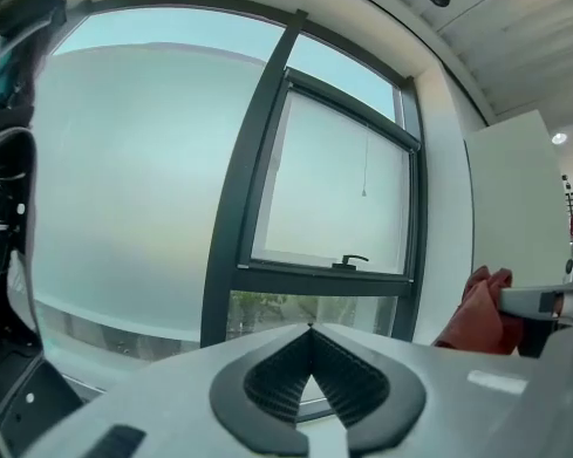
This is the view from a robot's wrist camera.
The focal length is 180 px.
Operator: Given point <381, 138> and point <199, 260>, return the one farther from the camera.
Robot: point <381, 138>
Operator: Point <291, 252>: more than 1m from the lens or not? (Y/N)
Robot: N
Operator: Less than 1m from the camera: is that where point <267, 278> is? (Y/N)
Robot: Y
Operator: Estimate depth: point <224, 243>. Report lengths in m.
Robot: 0.496m
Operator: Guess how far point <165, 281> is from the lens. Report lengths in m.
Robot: 0.522m
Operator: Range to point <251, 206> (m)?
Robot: 0.558m
